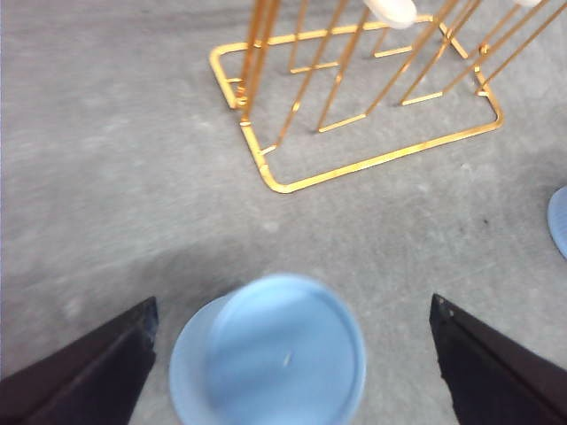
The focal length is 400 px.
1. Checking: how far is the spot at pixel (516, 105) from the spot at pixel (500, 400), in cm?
36.0 centimetres
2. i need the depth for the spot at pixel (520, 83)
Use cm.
39.1 centimetres
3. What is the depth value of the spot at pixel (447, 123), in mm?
349 millimetres
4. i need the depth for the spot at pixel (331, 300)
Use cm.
15.1 centimetres
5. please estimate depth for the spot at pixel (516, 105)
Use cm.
37.8 centimetres
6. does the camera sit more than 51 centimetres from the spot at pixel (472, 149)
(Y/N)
N
